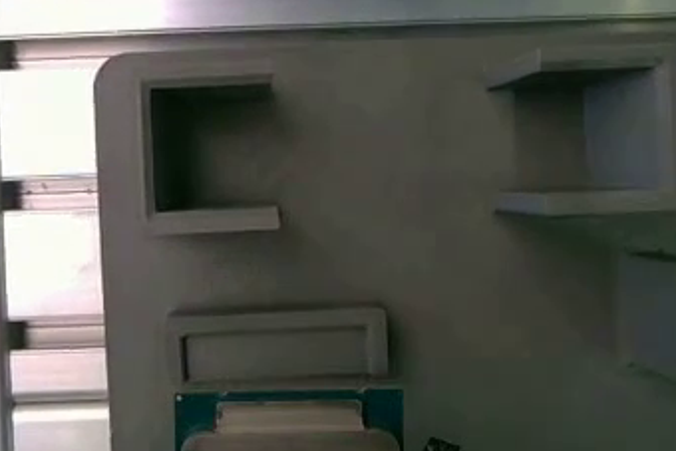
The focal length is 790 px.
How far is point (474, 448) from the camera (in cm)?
21.8
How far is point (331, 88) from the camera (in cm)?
21.7
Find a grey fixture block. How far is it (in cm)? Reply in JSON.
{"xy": [599, 146], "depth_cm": 20.9}
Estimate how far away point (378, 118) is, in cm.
21.7
